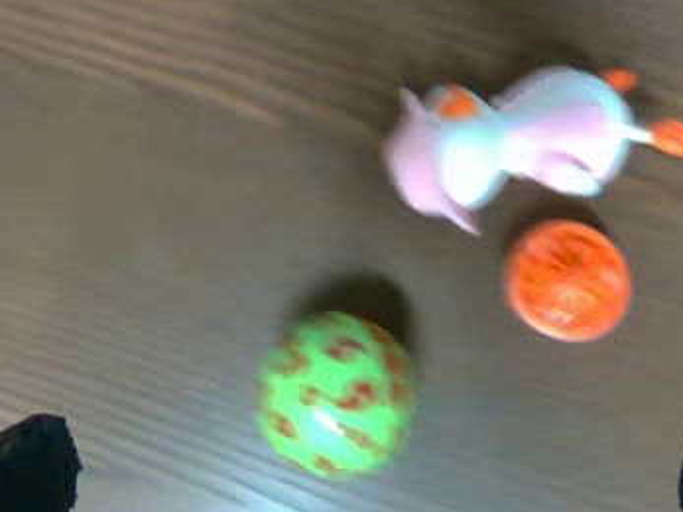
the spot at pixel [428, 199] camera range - 28 centimetres
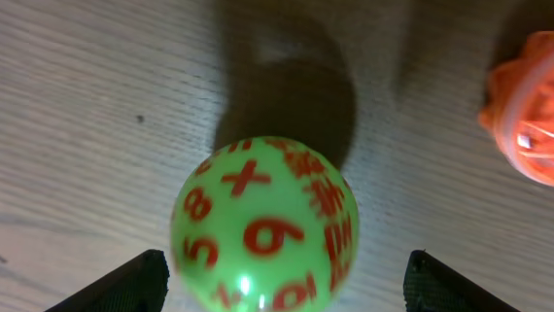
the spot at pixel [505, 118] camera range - 10 centimetres
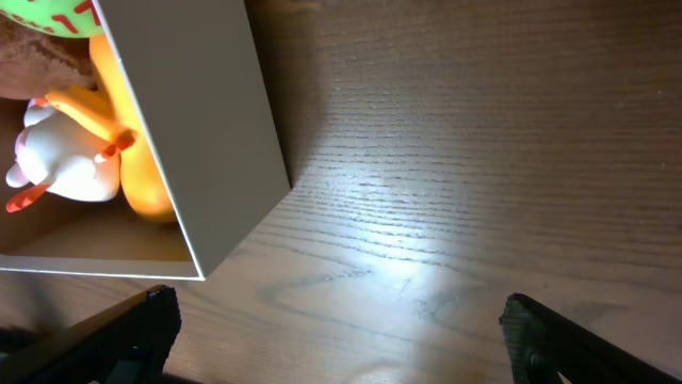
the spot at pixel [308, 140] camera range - 23 centimetres
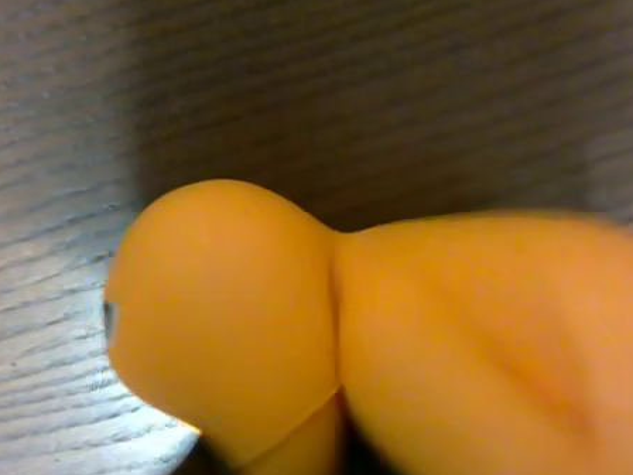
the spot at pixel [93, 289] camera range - 10 centimetres
